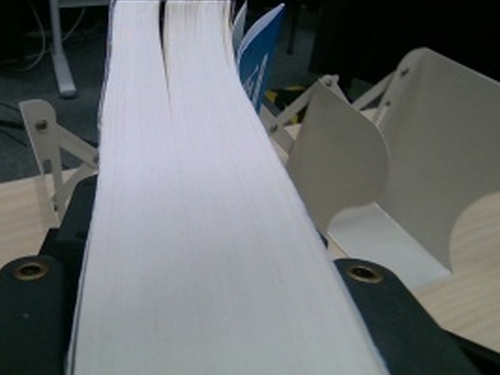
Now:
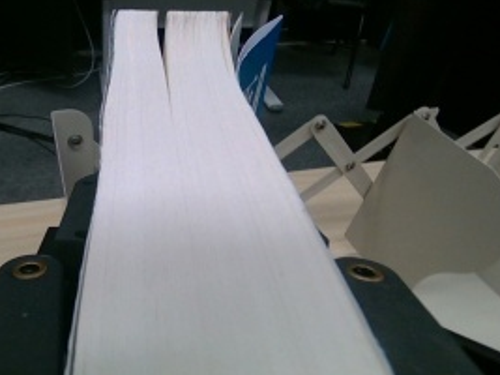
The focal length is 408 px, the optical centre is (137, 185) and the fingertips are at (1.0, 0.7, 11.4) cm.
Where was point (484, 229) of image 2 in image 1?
[372, 170]
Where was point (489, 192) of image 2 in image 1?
[373, 141]
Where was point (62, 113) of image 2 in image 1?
[30, 103]
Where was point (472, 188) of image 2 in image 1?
[362, 139]
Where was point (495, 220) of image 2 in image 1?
[378, 162]
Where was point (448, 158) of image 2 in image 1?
[347, 118]
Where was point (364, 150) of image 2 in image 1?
[284, 114]
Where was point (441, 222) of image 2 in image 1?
[344, 168]
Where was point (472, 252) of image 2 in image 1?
[365, 188]
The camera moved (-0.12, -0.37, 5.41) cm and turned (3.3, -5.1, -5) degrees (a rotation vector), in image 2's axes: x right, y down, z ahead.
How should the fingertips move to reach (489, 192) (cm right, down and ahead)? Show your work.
Match in image 1: (373, 141)
Lens distortion: small
Corrected for the turn = (373, 141) rotated by (-3.3, 5.1, 5) degrees = (425, 186)
Parallax in x = 425 - 489 = -64 px
Pixels from centre = 425 - 137 = 288 px
Depth = (focal length * move right - pixels from centre * move ahead) / parallax = (408 * (-0.12) - 288 * 5.41) / (-64) = (-48.96 - 1558.08) / (-64) = -1607.04 / (-64) = 25.1 cm
Right of the camera ≈ 21.9 cm
Down from the camera ≈ 0.4 cm
Offset = (right, down, depth) - fingertips = (21.9, 0.4, 25.1) - (1.0, 0.7, 11.4) = (20.9, -0.3, 13.7) cm
Between the fingers? no
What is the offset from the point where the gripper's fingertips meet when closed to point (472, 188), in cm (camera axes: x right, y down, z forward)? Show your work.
Match in image 1: (362, 139)
Lens distortion: small
Corrected for the turn = (362, 139) rotated by (-3.3, 5.1, 5) degrees = (413, 183)
Parallax in x = 413 - 472 = -59 px
Pixels from centre = 413 - 137 = 276 px
Depth = (focal length * move right - pixels from centre * move ahead) / parallax = (408 * (-0.12) - 276 * 5.41) / (-59) = (-48.96 - 1493.16) / (-59) = -1542.12 / (-59) = 26.1 cm
Right of the camera ≈ 21.7 cm
Down from the camera ≈ 0.2 cm
Offset = (right, down, depth) - fingertips = (21.7, 0.2, 26.1) - (1.0, 0.7, 11.4) = (20.7, -0.5, 14.7) cm
Between the fingers? no
